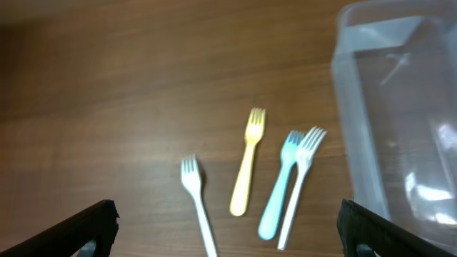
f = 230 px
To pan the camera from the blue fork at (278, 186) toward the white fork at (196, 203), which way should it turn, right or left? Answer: Left
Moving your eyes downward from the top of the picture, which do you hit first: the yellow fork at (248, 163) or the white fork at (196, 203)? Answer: The yellow fork
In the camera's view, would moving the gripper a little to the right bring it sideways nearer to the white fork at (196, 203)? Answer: No
